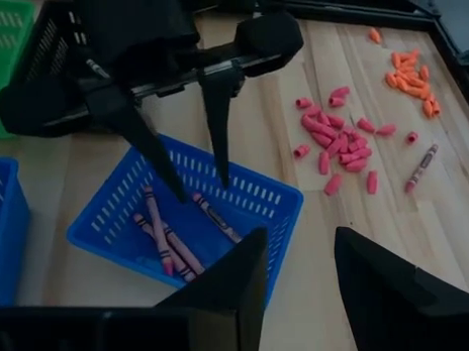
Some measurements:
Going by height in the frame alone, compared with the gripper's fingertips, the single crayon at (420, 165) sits higher.
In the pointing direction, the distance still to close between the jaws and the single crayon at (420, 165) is 11 in.
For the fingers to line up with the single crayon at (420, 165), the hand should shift 7 in right.
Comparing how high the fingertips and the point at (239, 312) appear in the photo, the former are higher.
